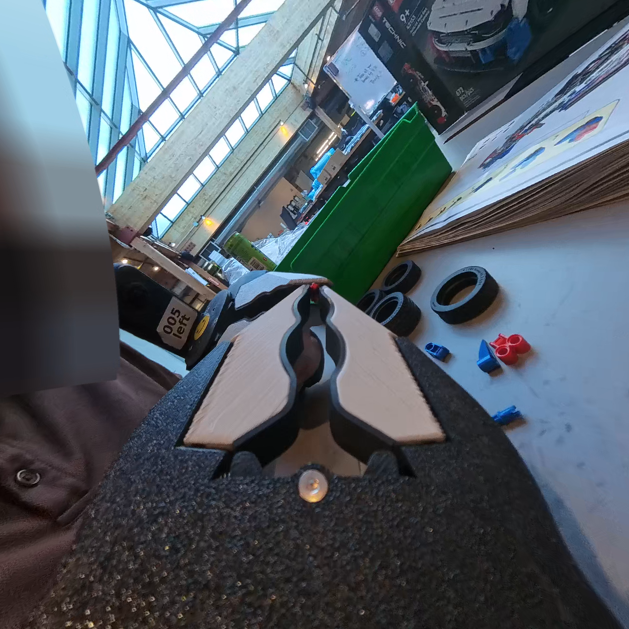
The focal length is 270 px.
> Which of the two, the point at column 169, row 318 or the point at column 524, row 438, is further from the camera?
the point at column 169, row 318
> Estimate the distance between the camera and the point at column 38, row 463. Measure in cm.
19.9cm
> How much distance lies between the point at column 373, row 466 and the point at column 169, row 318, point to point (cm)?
22.3cm
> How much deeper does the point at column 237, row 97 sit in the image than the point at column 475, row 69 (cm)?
436.1cm
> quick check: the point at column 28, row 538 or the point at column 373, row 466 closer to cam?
the point at column 373, row 466
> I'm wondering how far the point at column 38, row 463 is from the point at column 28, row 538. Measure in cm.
5.0cm
